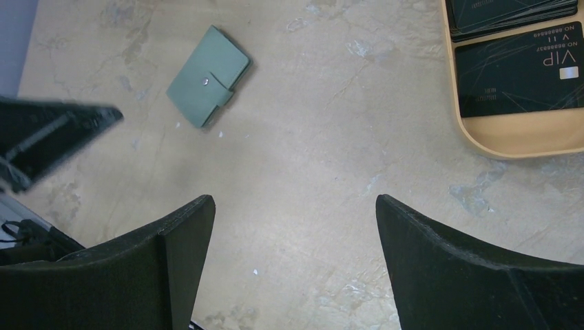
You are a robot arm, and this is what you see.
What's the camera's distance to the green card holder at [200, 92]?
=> 14.1 in
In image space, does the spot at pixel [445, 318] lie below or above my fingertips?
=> below
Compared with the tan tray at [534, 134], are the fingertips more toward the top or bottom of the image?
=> bottom
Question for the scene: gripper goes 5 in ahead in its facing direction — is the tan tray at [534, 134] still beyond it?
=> nope
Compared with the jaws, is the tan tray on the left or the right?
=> right
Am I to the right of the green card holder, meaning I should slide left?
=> yep
